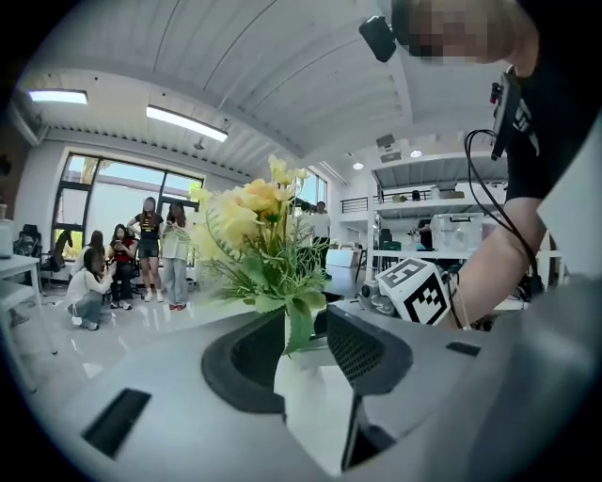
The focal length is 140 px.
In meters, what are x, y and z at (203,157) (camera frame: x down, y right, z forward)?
(-1.866, -2.311, 2.633)

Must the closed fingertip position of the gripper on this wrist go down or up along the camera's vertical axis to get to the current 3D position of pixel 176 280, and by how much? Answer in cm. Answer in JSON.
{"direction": "down", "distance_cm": 55.6}

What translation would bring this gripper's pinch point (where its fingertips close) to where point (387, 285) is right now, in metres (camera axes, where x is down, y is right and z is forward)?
(0.005, 0.094, 0.044)

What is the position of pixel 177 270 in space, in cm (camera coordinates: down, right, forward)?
(46.9, -181.6, 162.5)

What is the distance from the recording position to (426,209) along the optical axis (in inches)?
42.54

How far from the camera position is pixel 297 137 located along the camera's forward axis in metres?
2.224

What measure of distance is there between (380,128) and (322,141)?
1.026m

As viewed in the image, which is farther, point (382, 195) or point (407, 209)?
point (382, 195)

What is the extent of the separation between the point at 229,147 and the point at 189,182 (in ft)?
4.779

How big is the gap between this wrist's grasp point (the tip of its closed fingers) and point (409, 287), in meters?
0.097

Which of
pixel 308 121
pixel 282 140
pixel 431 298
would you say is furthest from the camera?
pixel 282 140

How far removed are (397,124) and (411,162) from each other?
1131 millimetres

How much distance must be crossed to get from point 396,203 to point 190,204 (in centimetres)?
401.3

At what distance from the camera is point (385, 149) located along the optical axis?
1360 millimetres

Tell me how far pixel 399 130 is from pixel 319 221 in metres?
2.241

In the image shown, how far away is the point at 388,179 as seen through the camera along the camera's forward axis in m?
1.482

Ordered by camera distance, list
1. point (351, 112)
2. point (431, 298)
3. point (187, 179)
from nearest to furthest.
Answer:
1. point (431, 298)
2. point (351, 112)
3. point (187, 179)

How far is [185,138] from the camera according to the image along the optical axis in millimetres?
1915

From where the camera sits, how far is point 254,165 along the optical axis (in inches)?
123.53

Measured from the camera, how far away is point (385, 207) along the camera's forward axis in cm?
119.8

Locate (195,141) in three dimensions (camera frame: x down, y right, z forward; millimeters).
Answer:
(-1892, -2120, 2059)

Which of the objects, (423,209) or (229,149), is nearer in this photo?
(423,209)

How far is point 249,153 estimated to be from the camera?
2680mm

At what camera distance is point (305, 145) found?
95.08 inches

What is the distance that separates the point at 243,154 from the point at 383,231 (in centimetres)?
307.6

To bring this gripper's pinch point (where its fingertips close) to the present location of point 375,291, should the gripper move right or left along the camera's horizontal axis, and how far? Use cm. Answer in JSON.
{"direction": "right", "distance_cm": 9.0}

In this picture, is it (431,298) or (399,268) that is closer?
(431,298)
